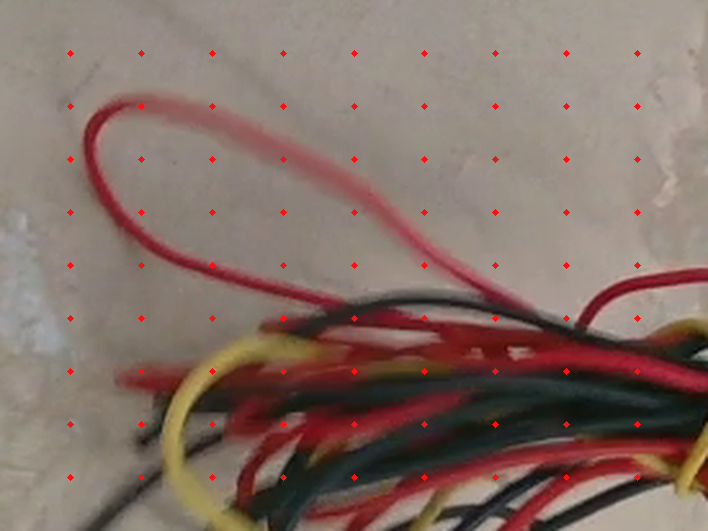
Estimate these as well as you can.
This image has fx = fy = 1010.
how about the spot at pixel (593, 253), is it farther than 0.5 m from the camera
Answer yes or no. no
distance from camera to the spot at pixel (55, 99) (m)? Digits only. 0.22
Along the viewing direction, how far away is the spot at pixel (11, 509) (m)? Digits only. 0.21
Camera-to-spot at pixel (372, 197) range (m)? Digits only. 0.26
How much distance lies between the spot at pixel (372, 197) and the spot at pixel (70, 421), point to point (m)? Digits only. 0.10
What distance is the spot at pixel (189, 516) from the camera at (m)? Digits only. 0.23
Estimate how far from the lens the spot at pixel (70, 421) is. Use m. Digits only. 0.21
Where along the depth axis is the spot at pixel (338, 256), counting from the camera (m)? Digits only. 0.25
